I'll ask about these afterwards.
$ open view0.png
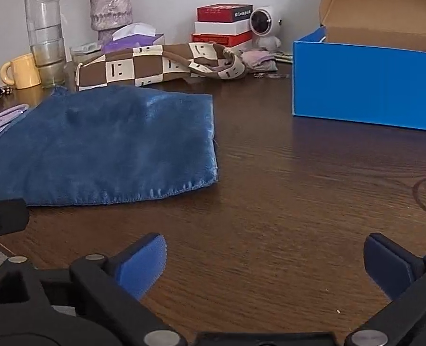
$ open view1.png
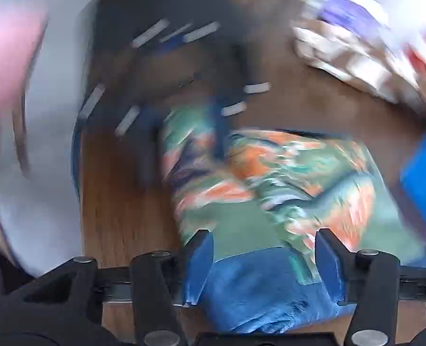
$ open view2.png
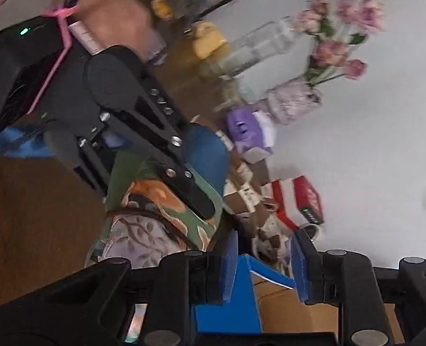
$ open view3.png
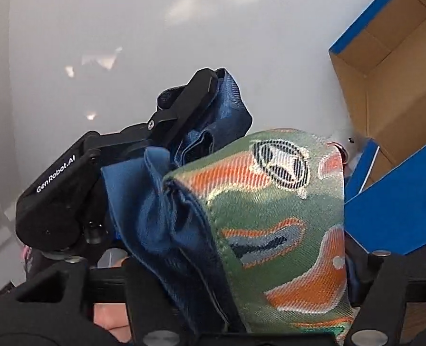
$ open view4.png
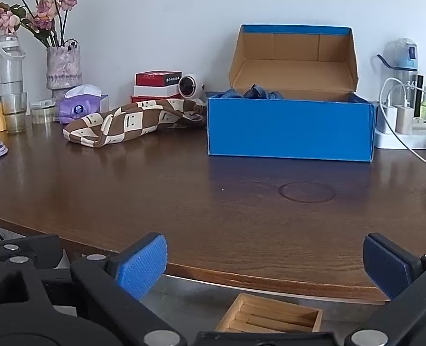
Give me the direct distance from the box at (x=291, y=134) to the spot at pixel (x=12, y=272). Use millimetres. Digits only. 544
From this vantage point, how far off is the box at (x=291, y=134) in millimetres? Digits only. 585
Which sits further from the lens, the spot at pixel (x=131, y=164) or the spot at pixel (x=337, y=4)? spot at pixel (x=337, y=4)
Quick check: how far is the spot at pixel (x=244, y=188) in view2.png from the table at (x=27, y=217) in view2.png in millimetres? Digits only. 439
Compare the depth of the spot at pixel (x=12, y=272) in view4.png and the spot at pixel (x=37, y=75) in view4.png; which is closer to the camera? spot at pixel (x=12, y=272) in view4.png
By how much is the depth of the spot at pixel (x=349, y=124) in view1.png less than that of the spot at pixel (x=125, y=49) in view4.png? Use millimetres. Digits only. 669
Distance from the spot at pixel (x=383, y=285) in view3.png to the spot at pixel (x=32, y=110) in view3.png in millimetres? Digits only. 2319
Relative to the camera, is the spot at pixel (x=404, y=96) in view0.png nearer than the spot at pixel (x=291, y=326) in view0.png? no
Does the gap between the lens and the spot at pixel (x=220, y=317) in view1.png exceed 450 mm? no
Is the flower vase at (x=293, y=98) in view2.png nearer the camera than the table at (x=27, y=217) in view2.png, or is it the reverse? table
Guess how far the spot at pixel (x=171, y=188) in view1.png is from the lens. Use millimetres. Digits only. 255
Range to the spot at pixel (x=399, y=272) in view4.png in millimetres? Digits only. 94
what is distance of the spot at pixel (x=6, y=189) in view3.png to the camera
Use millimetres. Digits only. 3039
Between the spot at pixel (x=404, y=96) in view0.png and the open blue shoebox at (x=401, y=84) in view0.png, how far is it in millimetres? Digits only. 15
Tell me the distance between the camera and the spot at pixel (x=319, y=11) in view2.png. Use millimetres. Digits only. 1013
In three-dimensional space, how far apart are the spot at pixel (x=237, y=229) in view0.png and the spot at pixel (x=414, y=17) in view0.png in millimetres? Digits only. 551
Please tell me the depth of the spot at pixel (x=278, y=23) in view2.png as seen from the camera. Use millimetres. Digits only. 967
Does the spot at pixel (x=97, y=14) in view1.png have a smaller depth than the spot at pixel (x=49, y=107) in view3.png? yes
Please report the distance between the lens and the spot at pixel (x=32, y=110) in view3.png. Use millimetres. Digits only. 2022
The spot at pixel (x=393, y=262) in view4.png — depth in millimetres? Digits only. 98
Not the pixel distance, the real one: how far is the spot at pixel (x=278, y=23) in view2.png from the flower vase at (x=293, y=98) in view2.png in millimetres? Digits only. 238
